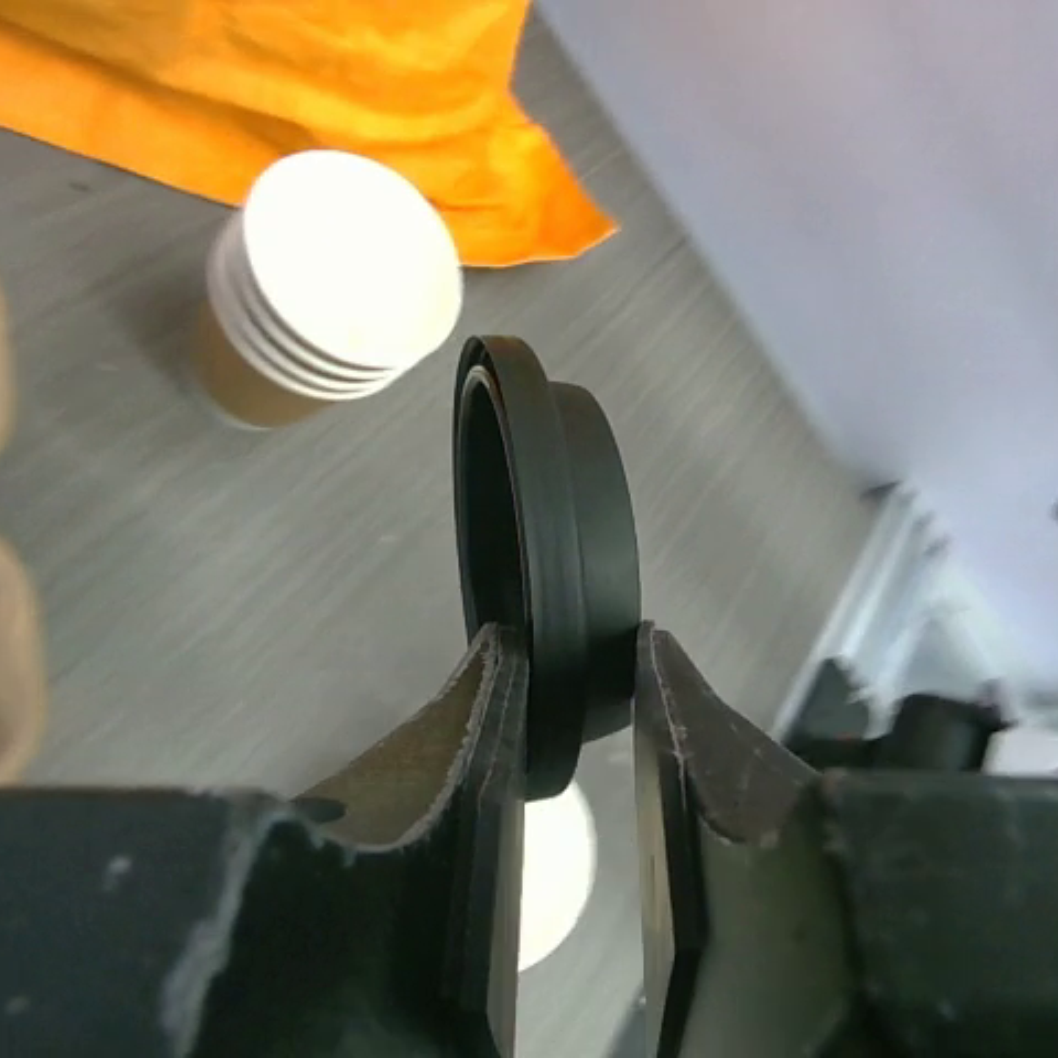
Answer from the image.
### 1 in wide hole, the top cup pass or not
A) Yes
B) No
B)

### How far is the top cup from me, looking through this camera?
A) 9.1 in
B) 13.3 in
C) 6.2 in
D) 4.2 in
B)

